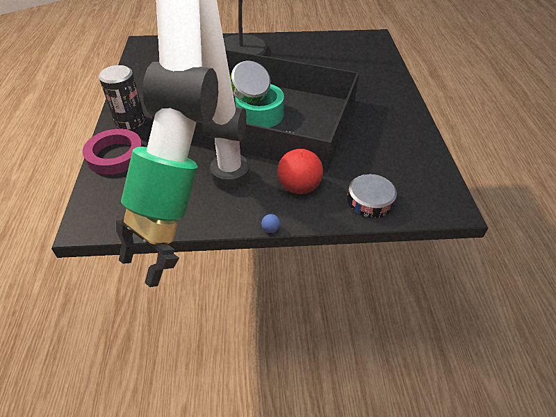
Do you think the surface at x=201, y=143 or the ball seen at x=270, y=223 is closer to the camera?
ball seen at x=270, y=223
What's the z-distance of the surface at x=537, y=213 from the camera in meters?
1.61
Of the two, the surface at x=363, y=192 and the surface at x=258, y=319, which is closest to the camera?
surface at x=363, y=192
Give the range difference of the surface at x=81, y=160 relative to the surface at x=93, y=357. I need it in meters.
0.57
Range to the can seen at x=122, y=96 in meters?
0.88
What distance separates the surface at x=409, y=249 from the camera in meters?
1.50
